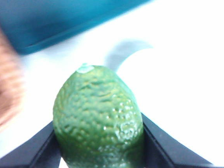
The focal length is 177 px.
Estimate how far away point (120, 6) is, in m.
0.305
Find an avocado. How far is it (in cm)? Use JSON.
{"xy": [98, 117], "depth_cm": 7.7}
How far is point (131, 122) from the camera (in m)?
0.082
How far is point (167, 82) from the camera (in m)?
0.338
